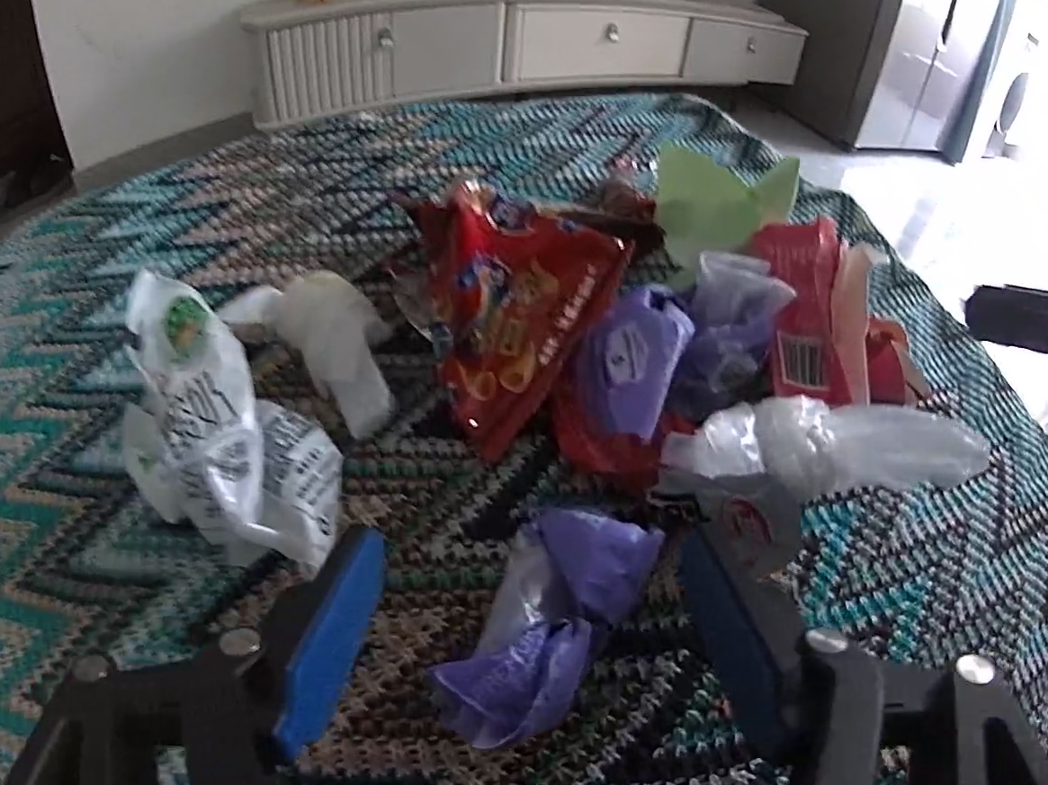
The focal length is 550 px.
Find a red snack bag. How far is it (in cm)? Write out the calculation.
Pixel: (524, 280)
Edges: (452, 405), (533, 207)
Size in pixels = sqrt((533 - 452)**2 + (405 - 207)**2) = 214 px
Physical size ~ 7.3 cm
Depth = focal length * physical size / size in pixels = 550 * 7.3 / 214 = 18.8 cm
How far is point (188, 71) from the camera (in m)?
1.082
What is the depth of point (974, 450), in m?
0.133
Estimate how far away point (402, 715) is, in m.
0.122
